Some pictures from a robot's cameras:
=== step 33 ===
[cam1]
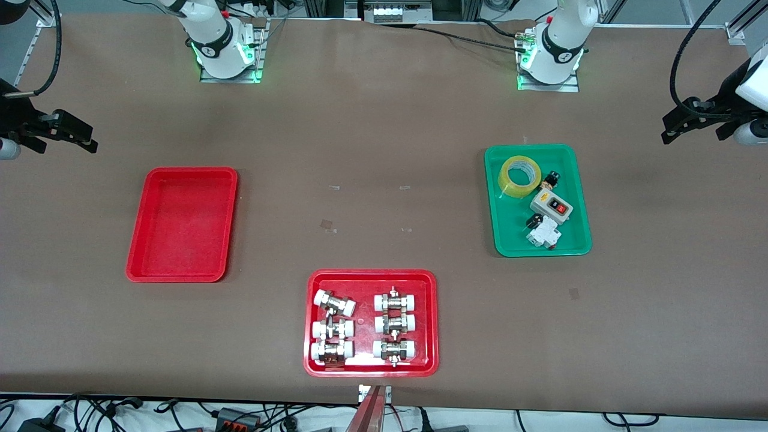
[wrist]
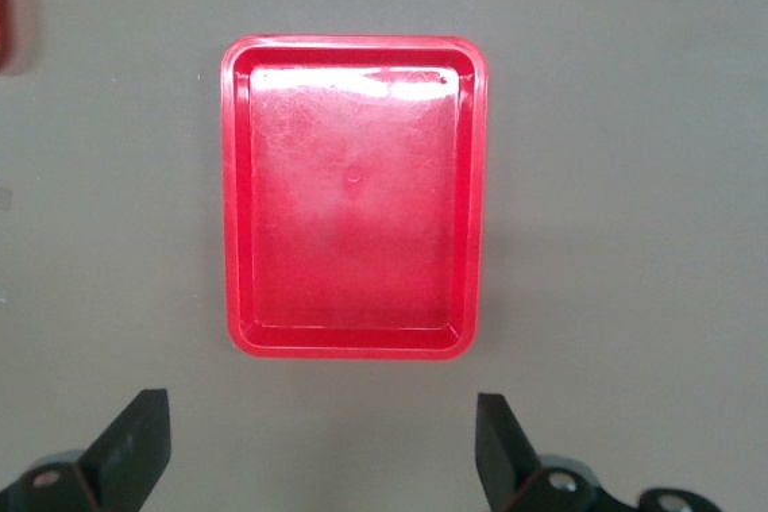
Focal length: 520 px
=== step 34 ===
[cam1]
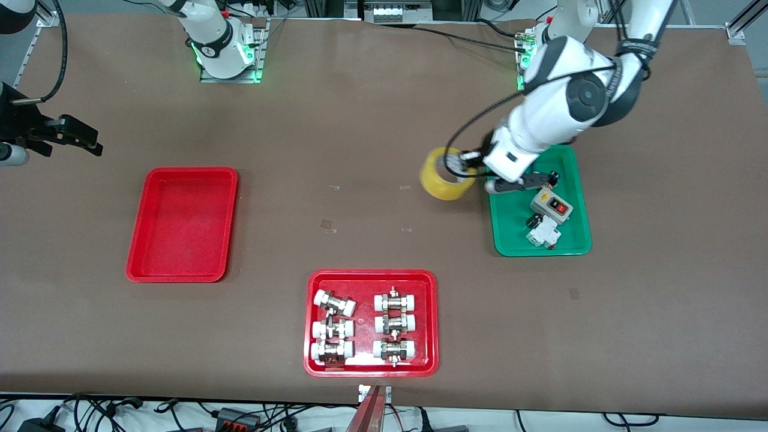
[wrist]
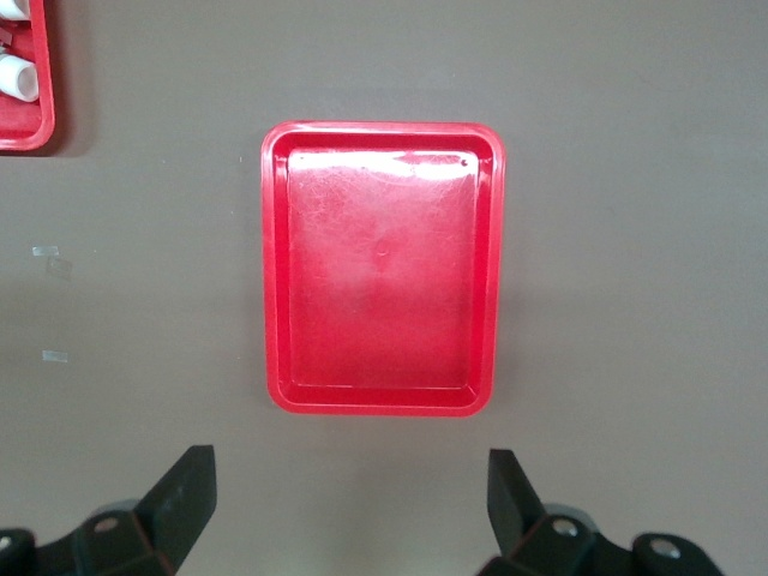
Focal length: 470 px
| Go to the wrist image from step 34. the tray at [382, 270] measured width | 26.4 cm |
